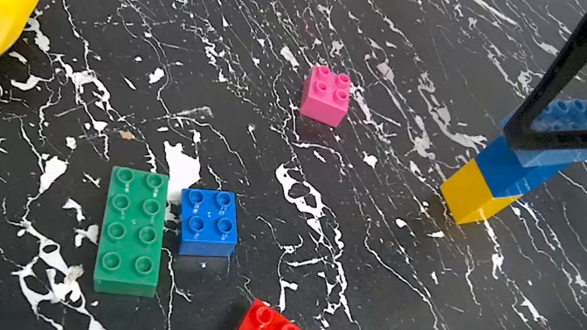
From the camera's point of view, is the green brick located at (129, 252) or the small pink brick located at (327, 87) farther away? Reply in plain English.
When the small pink brick located at (327, 87) and the green brick located at (129, 252) are compared by camera distance, the farther is the small pink brick.
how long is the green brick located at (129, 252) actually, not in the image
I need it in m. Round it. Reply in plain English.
At its longest, the green brick located at (129, 252) measures roughly 0.07 m.
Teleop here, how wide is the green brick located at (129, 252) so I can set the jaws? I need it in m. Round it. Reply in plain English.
The green brick located at (129, 252) has a width of 0.03 m.
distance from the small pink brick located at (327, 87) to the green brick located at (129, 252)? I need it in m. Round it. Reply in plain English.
The distance from the small pink brick located at (327, 87) to the green brick located at (129, 252) is 0.18 m.
